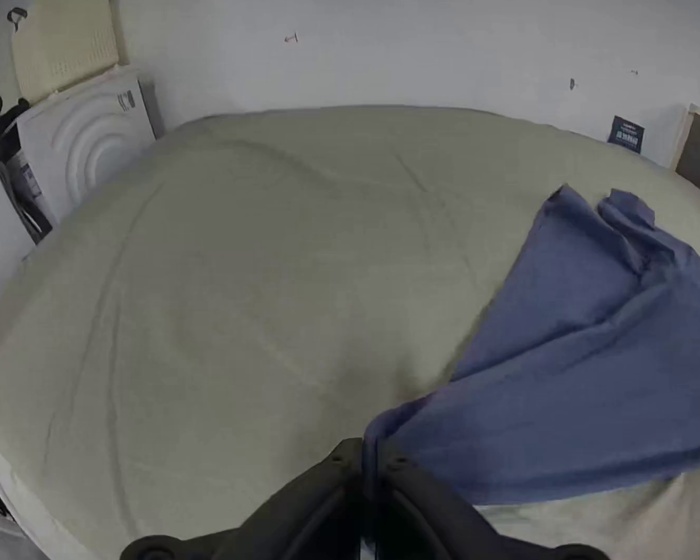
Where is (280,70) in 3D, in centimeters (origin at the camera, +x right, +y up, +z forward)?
(-25.4, 75.1, 88.8)

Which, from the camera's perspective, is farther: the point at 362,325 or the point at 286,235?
the point at 286,235

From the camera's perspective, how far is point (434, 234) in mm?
291

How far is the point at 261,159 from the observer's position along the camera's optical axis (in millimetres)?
488

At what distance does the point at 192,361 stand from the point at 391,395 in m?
0.15

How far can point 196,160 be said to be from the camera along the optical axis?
0.55m

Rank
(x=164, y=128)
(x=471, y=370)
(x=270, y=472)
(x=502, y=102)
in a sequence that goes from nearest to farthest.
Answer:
1. (x=270, y=472)
2. (x=471, y=370)
3. (x=502, y=102)
4. (x=164, y=128)

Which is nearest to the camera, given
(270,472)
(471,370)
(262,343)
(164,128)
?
(270,472)

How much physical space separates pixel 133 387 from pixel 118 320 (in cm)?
9.4

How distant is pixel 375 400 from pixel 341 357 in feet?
0.13

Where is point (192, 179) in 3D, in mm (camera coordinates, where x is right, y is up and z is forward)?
(-278, 185, 469)

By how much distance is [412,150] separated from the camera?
1.562 feet

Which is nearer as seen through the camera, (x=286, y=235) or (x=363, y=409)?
(x=363, y=409)

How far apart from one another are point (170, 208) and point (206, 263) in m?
0.19

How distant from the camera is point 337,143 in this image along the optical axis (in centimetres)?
51.7

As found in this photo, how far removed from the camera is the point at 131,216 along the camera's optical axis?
40.9cm

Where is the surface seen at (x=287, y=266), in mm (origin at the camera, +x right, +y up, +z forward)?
(-58, 13, 270)

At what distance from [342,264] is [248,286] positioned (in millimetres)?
86

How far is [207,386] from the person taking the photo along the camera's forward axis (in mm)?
191

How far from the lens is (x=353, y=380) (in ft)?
0.61

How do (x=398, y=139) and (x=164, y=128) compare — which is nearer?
(x=398, y=139)

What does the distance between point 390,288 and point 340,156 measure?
1.014 feet

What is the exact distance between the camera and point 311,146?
1.708 ft
